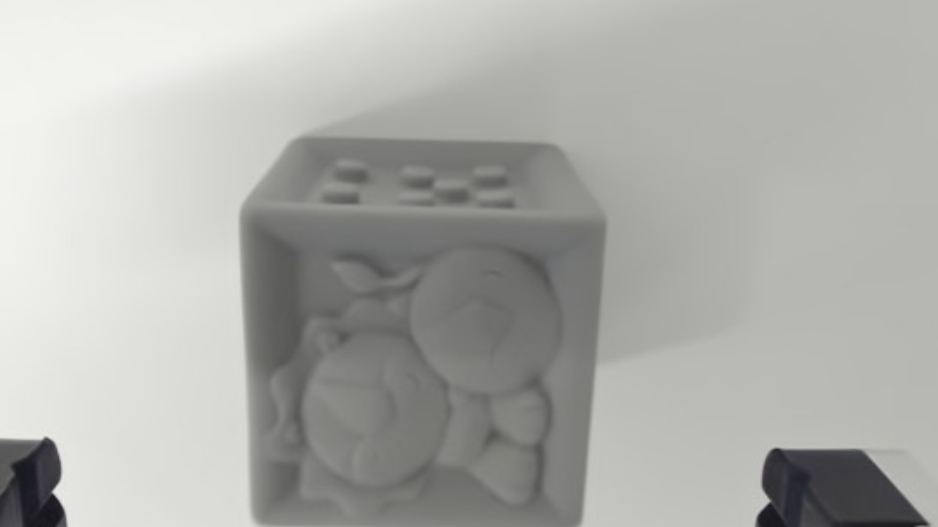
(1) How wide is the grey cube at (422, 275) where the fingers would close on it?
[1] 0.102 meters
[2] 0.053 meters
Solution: 2
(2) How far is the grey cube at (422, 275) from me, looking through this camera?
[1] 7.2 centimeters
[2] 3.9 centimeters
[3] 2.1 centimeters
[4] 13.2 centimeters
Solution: 4
